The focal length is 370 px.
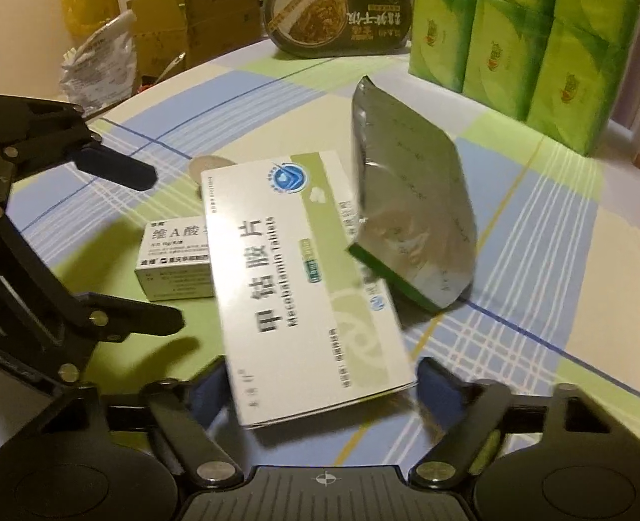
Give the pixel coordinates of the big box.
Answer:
[311, 286]

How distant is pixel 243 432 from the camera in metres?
0.15

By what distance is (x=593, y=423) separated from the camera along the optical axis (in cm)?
6.1

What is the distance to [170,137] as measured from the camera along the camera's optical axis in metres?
0.32

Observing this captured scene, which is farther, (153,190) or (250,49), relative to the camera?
(250,49)

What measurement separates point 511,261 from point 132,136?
34.6cm

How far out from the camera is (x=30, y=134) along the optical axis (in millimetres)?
141

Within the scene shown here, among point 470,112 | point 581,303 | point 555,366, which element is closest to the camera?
point 555,366

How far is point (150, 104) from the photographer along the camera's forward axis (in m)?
0.37

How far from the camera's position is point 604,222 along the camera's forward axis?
0.24 metres

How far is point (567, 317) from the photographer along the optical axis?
0.19 meters

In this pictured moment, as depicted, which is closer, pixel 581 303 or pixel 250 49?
pixel 581 303

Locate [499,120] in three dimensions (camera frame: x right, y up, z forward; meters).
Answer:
(0.191, 0.151, 0.351)

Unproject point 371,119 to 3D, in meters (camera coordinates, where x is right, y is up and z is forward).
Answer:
(0.030, 0.081, 0.206)

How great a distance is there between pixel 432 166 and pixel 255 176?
94 mm

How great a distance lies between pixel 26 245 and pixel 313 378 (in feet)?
0.41

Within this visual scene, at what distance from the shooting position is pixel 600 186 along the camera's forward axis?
280 millimetres

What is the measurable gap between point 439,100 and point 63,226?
38.2cm
